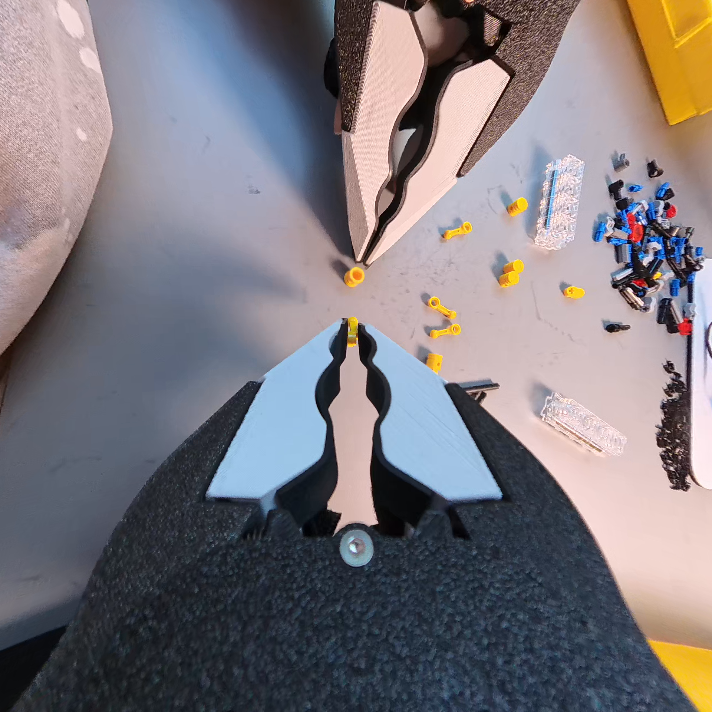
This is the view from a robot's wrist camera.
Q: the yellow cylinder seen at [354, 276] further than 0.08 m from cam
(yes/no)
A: Yes.
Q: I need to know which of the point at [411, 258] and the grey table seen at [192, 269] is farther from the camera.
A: point at [411, 258]
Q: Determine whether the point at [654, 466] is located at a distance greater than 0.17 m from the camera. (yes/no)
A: Yes.
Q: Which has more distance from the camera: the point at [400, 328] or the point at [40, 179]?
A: point at [400, 328]
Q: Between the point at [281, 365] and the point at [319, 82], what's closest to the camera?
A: point at [281, 365]
